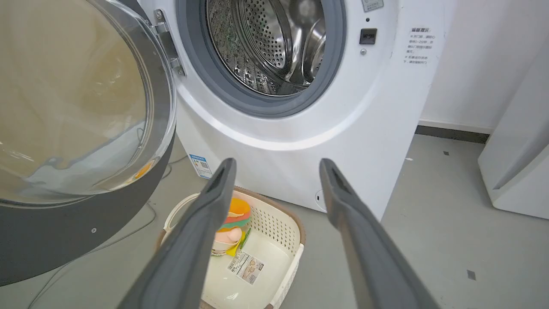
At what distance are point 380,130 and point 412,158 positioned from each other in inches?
19.61

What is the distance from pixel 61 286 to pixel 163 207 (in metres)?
0.325

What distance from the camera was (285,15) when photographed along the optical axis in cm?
66.6

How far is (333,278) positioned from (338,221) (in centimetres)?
49.9

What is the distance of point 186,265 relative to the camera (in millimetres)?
59

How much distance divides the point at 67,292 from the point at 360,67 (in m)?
0.880

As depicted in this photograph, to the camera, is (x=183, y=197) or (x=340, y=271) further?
(x=183, y=197)

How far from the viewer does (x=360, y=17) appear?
29.6 cm

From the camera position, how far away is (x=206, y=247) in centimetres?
7.0

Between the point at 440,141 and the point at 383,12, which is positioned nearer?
the point at 383,12

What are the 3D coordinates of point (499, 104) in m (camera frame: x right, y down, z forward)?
(0.746, -0.157, 0.662)

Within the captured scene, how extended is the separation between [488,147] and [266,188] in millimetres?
688

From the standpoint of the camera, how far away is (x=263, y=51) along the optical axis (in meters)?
0.773

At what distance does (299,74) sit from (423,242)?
2.101 feet

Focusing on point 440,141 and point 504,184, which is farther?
point 440,141

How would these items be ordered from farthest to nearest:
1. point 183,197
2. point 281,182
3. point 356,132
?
point 183,197, point 281,182, point 356,132

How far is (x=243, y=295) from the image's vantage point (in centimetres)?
47.9

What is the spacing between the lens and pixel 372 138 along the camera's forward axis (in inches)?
15.24

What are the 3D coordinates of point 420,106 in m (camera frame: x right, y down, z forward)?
(0.225, -0.070, 0.318)

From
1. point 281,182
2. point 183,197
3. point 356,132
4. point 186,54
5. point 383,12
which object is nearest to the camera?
point 383,12

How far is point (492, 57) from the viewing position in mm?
600

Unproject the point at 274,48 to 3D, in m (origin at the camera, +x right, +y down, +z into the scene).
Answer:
(0.005, -0.370, 0.751)

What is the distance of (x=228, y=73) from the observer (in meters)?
0.534
